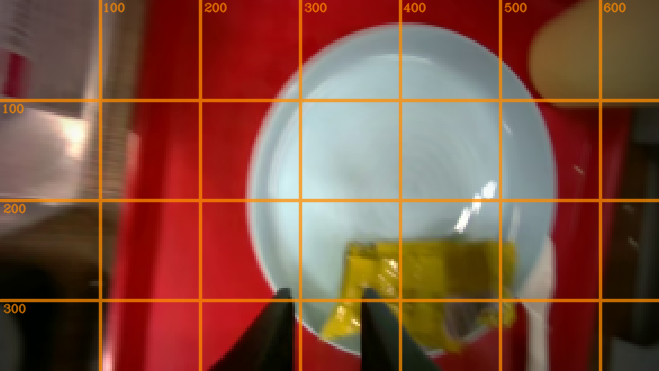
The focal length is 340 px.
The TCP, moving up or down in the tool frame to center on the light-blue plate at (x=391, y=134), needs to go 1.3 centimeters up.
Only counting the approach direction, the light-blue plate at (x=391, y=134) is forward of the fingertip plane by 12.0 centimeters.
